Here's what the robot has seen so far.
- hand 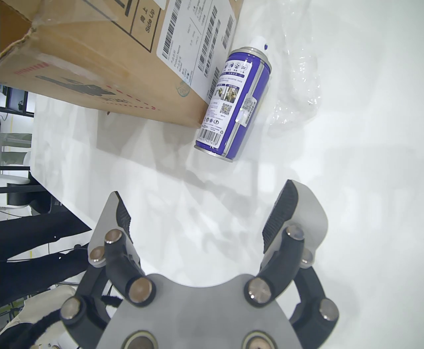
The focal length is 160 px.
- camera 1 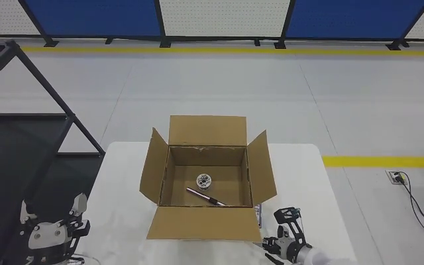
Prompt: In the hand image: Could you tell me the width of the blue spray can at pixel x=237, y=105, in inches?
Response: approx. 1.8 inches

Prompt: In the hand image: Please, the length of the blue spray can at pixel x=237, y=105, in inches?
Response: approx. 4.2 inches

